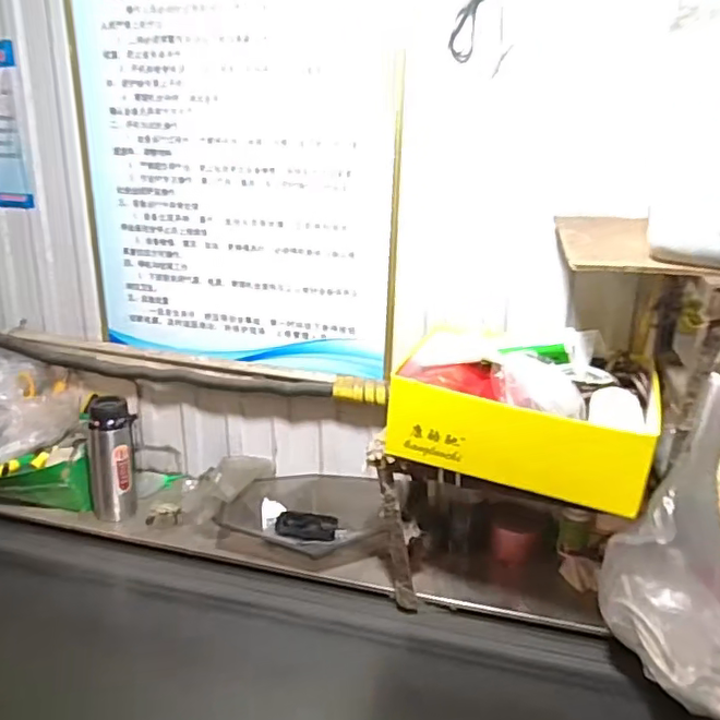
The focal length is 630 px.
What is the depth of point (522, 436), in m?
0.818
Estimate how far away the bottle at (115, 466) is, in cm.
116.5
